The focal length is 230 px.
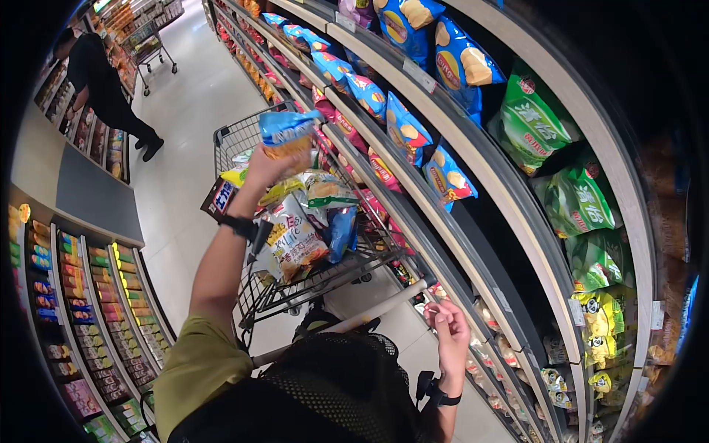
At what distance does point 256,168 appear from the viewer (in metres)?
0.402

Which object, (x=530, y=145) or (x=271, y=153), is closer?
(x=530, y=145)

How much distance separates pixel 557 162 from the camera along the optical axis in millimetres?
374

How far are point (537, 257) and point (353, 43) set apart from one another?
660 mm

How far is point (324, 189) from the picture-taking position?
2.130ft

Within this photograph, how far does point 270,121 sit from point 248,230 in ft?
0.711

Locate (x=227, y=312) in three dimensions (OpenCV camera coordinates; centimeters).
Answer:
(-21.2, 15.9, 30.5)

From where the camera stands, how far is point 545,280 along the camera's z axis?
35.9 cm

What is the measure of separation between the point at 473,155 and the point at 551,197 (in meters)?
0.180

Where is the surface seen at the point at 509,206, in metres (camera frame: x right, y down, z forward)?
(0.302, -0.018, 0.380)

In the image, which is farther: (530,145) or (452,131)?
(452,131)

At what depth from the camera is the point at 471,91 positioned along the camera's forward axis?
310 mm

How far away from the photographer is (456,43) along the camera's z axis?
0.262 m

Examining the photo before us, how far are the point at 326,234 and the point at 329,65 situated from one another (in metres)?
0.522

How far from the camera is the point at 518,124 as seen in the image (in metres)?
0.288

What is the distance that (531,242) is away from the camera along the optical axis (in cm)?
36.3

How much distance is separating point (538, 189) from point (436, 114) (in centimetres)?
26.5

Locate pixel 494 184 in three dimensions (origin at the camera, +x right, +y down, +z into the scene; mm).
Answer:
(272, -61, 388)

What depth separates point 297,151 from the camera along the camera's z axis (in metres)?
0.461

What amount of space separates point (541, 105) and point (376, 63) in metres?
0.369
